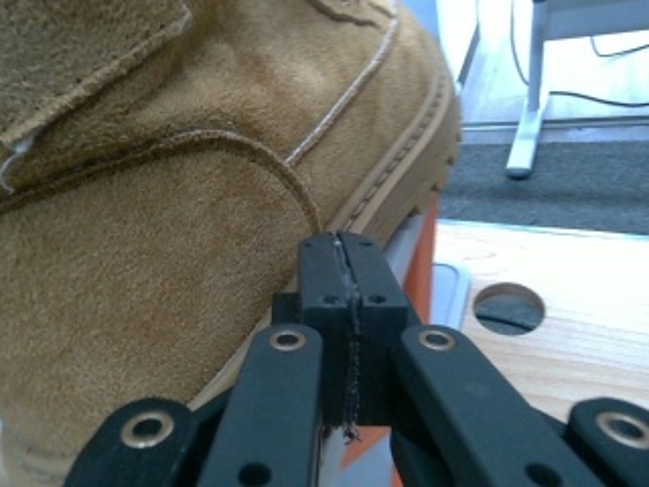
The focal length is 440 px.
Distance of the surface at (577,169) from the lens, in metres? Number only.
1.34

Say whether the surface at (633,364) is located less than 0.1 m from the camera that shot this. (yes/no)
No

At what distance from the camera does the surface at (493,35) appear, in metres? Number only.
2.05

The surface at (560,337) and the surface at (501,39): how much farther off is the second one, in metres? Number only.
1.69

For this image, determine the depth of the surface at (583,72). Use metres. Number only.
1.68

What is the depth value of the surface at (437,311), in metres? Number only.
0.34

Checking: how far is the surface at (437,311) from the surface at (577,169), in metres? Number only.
1.22

